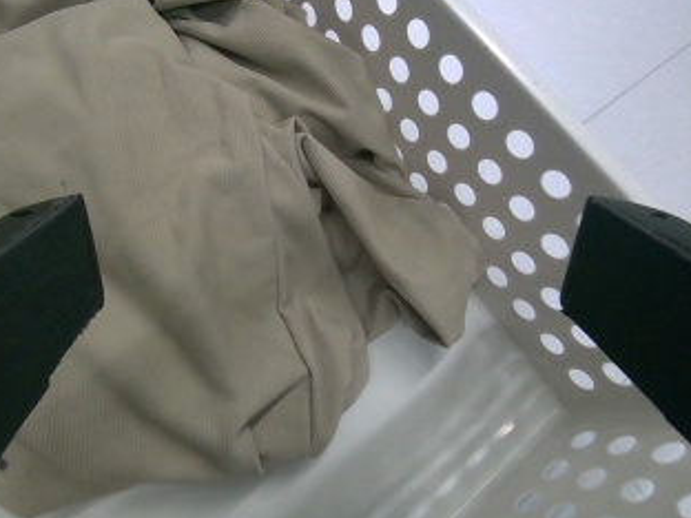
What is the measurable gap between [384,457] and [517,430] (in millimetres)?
52

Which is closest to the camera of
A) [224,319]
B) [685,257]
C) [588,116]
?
[685,257]

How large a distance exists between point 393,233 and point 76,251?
10.7 cm

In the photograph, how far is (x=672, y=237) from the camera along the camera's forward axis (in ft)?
0.24

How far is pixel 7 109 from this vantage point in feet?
0.46

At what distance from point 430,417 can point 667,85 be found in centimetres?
20.9

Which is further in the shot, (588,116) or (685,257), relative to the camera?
(588,116)

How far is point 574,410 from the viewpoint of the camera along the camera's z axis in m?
0.18

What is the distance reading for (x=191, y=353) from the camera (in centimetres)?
13.0

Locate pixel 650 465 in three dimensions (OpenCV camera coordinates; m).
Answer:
(0.082, 0.056, 0.140)

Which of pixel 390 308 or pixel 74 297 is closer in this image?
pixel 74 297

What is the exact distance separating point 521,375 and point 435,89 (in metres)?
0.11

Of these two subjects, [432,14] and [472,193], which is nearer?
[432,14]

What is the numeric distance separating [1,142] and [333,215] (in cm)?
11.0

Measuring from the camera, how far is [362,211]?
0.524 feet

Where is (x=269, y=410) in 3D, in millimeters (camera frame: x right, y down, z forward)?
(-23, 45, 142)

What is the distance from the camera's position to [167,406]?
127 millimetres

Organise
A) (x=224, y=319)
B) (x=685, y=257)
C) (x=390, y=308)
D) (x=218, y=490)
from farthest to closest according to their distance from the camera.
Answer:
(x=390, y=308)
(x=218, y=490)
(x=224, y=319)
(x=685, y=257)

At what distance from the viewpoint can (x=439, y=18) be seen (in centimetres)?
13.9

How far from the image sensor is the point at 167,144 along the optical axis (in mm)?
142

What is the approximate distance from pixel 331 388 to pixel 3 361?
0.10 meters

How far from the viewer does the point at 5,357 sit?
0.199ft

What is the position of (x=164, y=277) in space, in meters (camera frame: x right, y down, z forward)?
(-0.050, 0.005, 0.129)
